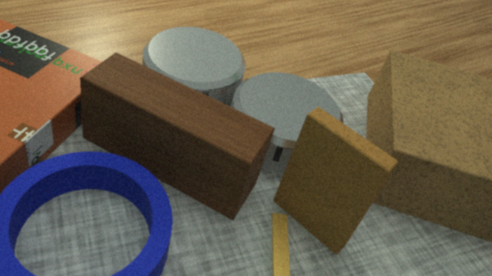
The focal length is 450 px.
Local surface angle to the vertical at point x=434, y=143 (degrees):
90 degrees
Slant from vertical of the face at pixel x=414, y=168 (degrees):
0 degrees
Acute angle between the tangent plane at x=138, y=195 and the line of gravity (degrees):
0 degrees
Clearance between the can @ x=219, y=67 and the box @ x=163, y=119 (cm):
2.3 centimetres
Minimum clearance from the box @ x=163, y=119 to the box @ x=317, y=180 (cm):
1.6 centimetres
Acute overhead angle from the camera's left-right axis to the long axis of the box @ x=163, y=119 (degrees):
25 degrees
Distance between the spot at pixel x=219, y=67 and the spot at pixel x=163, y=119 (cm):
9.9 centimetres
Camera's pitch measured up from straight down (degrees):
46 degrees
